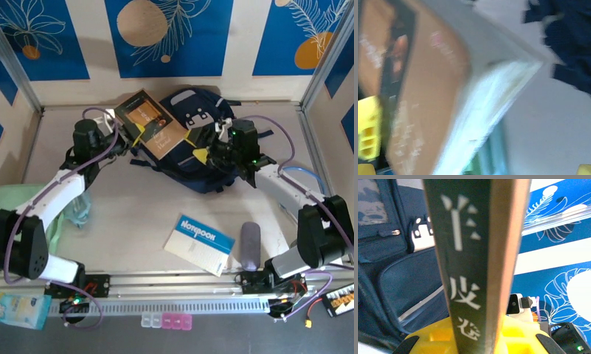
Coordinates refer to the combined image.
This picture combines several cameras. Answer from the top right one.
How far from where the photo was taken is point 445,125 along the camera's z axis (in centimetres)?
11.9

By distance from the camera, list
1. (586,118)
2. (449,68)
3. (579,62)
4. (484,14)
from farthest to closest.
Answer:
1. (484,14)
2. (586,118)
3. (579,62)
4. (449,68)

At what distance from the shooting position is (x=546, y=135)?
0.38 metres

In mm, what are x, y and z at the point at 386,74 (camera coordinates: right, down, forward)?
(-71, -10, 179)

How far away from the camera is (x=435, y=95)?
0.12 m

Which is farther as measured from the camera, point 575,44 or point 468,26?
point 575,44

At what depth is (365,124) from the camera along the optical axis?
0.647ft

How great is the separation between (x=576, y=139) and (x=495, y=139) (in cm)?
21.4

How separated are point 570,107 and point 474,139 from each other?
244 mm

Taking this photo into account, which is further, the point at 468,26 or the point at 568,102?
the point at 568,102

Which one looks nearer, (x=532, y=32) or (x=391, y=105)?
(x=391, y=105)

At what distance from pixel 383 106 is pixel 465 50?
12.0 cm

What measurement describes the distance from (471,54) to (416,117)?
0.07m

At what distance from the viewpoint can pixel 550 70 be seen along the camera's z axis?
381 mm

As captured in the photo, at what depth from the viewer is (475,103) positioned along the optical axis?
11.2 cm

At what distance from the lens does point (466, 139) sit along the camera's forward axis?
0.434 feet

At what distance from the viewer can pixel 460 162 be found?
147mm

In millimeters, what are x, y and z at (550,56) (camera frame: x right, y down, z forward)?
(130, -53, 385)

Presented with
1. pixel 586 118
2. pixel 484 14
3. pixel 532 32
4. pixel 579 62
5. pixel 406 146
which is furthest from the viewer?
pixel 484 14

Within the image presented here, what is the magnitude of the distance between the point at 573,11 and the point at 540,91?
17.6 cm

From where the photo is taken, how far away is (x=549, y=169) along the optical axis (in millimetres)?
371

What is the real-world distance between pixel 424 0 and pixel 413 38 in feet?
0.08

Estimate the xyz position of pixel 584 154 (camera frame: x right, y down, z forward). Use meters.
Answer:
(0.153, 0.093, 0.307)
